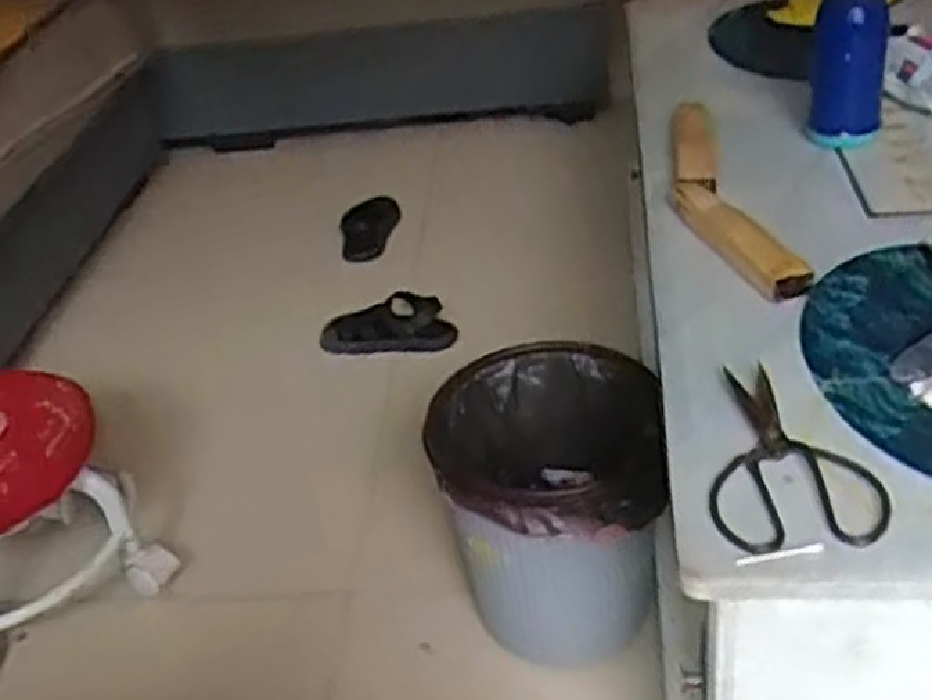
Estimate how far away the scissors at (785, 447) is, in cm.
74.8
